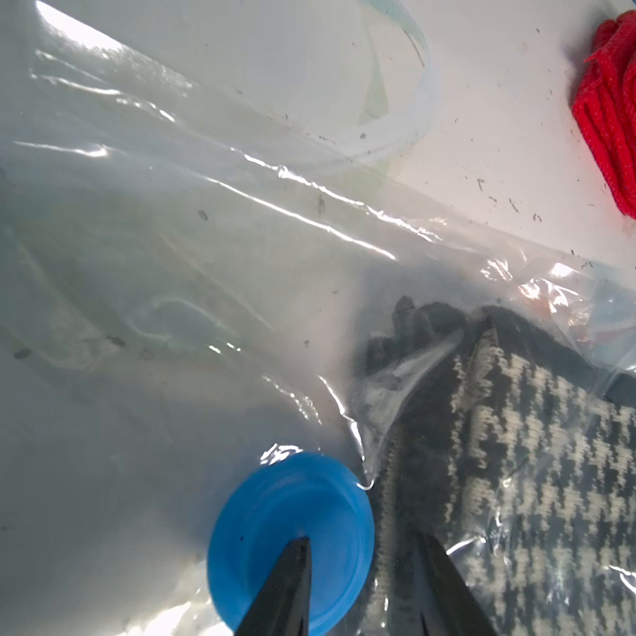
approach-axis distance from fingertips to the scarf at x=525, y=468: 47 mm.
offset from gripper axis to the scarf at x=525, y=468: 68 mm right; 29 mm down.
